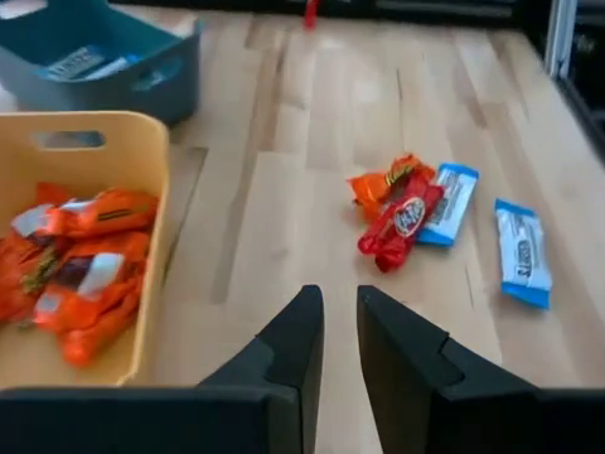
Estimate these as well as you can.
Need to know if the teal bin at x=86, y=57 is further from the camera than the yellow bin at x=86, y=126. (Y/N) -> Y
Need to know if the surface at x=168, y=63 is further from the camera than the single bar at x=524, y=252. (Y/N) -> Y
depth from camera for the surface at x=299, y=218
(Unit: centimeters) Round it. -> 32 cm
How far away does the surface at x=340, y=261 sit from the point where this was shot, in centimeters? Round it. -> 29 cm
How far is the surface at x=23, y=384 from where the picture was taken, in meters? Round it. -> 0.23 m
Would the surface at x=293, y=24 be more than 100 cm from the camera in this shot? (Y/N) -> N
